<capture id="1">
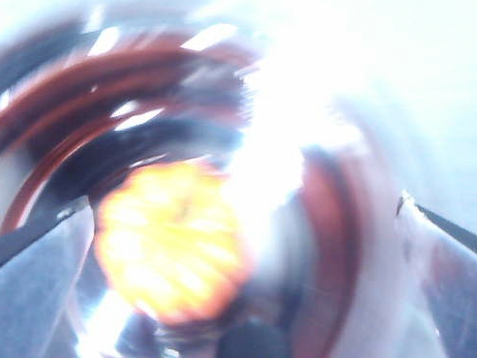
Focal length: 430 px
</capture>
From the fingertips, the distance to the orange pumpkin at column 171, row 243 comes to 9.0cm.
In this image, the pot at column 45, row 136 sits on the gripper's left.
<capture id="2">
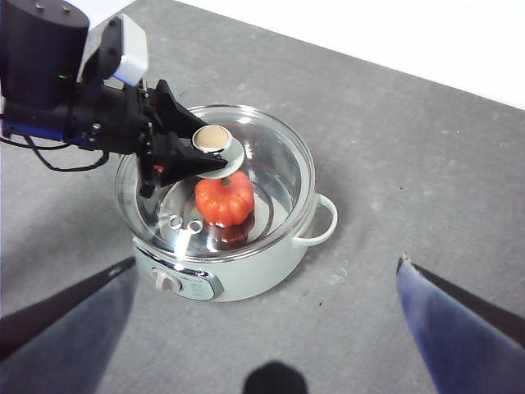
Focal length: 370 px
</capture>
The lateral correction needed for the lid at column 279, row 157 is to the right.
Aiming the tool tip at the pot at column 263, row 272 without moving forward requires 0.6cm to the left and 16.6cm down.
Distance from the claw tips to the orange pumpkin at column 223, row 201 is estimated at 33.5cm.
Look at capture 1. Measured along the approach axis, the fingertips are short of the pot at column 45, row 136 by 12.1cm.
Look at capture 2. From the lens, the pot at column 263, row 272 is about 43.1cm away.
